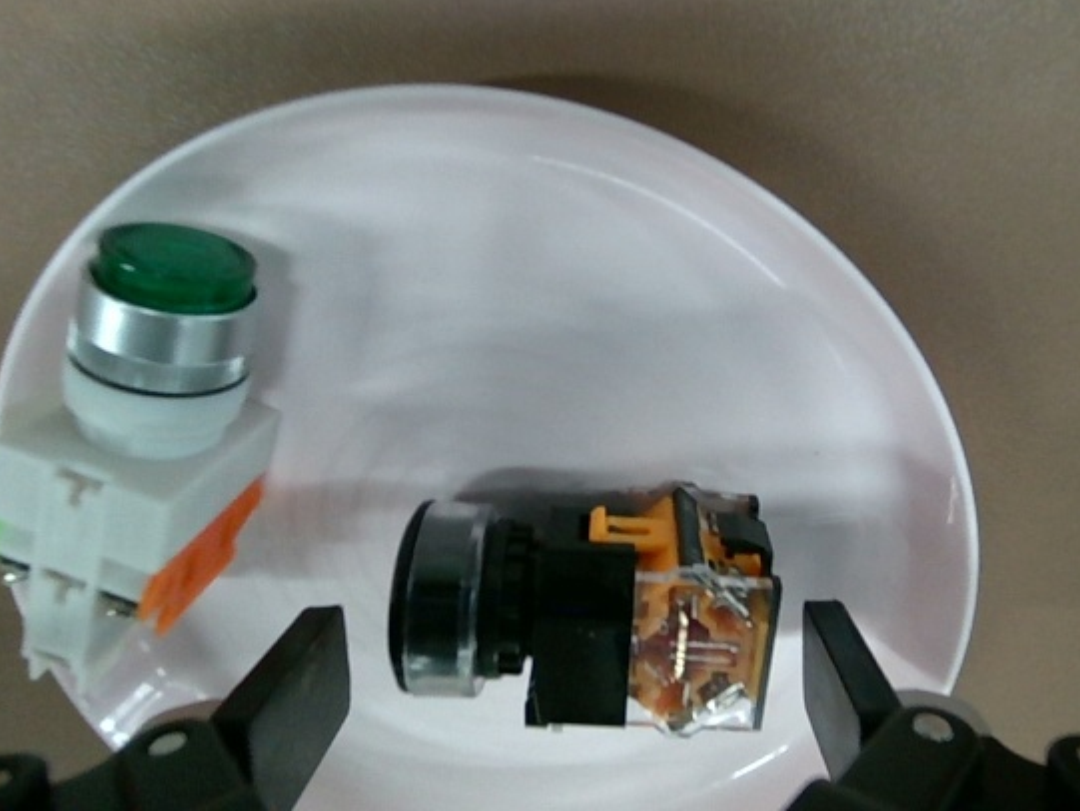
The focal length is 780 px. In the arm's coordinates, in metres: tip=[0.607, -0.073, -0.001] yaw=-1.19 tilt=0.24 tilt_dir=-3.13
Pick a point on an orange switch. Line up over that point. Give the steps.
Orange switch: pixel (591, 610)
Spot straight below the gripper: (574, 616)
Offset right in the picture ≈ 0.008 m
Offset up in the picture ≈ 0.022 m
Picture right, in the arm's axes = (cos(yaw), sin(yaw)) = (cos(-1.19), sin(-1.19)) = (0.372, -0.928)
Picture up, in the arm's axes = (-sin(yaw), cos(yaw)) = (0.928, 0.372)
Move = offset right * picture right + offset up * picture up = 0.008 * (0.372, -0.928) + 0.022 * (0.928, 0.372) = (0.023, 0.001) m
Target = tip + move = (0.607, -0.073) + (0.023, 0.001) = (0.630, -0.072) m
Length of the move = sqrt(0.023^2 + 0.001^2) = 0.023 m
Lined up already (within 0.02 m)? 0.023 >= 0.02, so no
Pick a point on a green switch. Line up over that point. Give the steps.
Green switch: pixel (150, 394)
Spot straight below the gripper: (574, 616)
Offset right in the picture ≈ -0.062 m
Offset up in the picture ≈ 0.061 m
Picture right, in the arm's axes = (cos(yaw), sin(yaw)) = (cos(-1.19), sin(-1.19)) = (0.372, -0.928)
Picture up, in the arm's axes = (-sin(yaw), cos(yaw)) = (0.928, 0.372)
Move = offset right * picture right + offset up * picture up = -0.062 * (0.372, -0.928) + 0.061 * (0.928, 0.372) = (0.034, 0.080) m
Target = tip + move = (0.607, -0.073) + (0.034, 0.080) = (0.641, 0.007) m
Length of the move = sqrt(0.034^2 + 0.080^2) = 0.087 m
Lined up already (within 0.02 m)? 0.087 >= 0.02, so no
